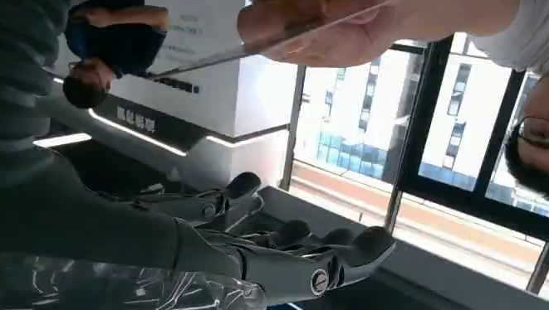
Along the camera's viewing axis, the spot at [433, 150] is 11.1 ft out.
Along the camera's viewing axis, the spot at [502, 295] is 9.0 ft out.
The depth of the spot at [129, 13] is 5.7 ft.
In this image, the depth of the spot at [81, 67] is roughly 5.9 ft.
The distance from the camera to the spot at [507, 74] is 9.7 ft.
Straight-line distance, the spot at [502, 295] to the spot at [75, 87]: 10.6 ft.
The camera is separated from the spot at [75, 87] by 5.8 ft.
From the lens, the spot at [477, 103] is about 10.2 ft away.
